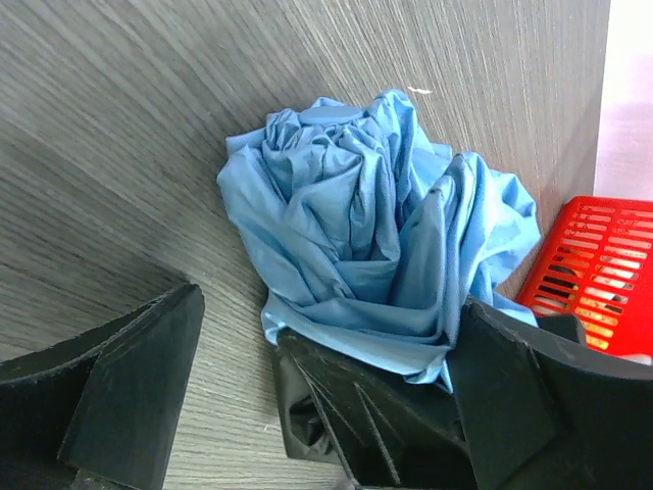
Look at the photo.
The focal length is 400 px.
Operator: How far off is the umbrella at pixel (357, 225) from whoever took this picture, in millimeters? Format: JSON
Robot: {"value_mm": 129}
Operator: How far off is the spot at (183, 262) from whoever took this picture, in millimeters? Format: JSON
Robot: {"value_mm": 145}
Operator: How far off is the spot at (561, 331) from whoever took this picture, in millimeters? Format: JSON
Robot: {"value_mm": 173}
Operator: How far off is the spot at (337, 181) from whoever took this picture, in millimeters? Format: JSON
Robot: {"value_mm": 123}
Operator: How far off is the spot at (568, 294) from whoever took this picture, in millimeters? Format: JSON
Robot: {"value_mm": 488}
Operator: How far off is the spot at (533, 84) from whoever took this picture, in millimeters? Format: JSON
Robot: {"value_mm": 338}
